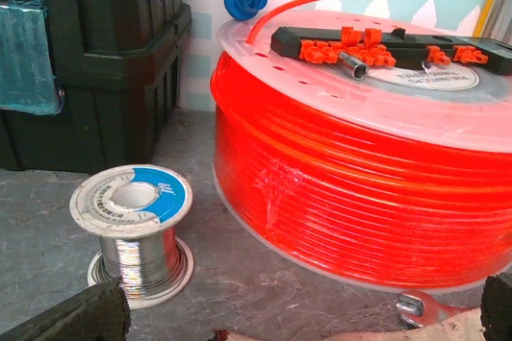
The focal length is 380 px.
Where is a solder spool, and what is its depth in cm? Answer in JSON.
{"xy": [132, 205], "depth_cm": 20.9}
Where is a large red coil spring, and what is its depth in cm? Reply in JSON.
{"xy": [380, 209], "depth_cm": 22.2}
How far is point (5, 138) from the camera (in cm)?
28.3
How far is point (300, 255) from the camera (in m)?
0.26
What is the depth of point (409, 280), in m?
0.25
